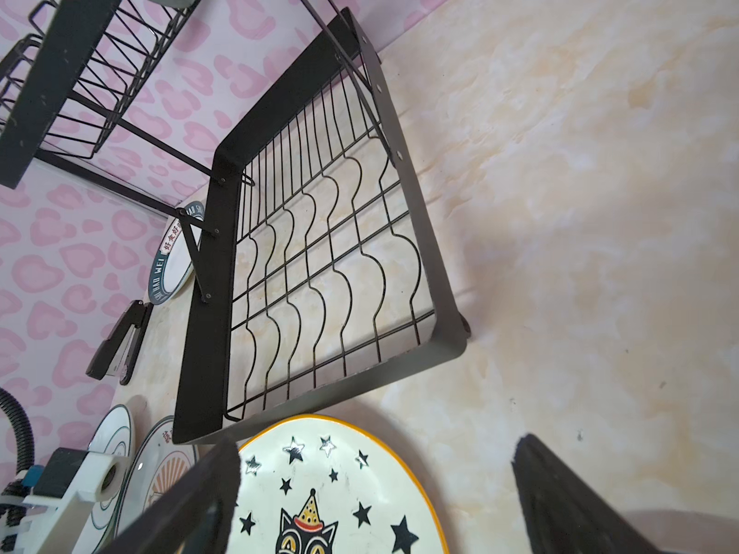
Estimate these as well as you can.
Report the depth value at the point at (349, 202). Use centimetres. Roughly is fine. Number only.
36
How far does the point at (614, 27) lie from the point of view of this shot, in centimetres? Roughly is fine. Number only.
24
How far does the point at (367, 291) lie from the point of view of this shot, in centimetres? Roughly is fine. Number only.
30
Estimate the distance that separates the point at (645, 69) and the point at (367, 291). Use centimetres. Roughly is fine. Number only.
26
How far is the point at (645, 69) from where the picture was taken, in centimetres? Roughly is fine. Number only.
21
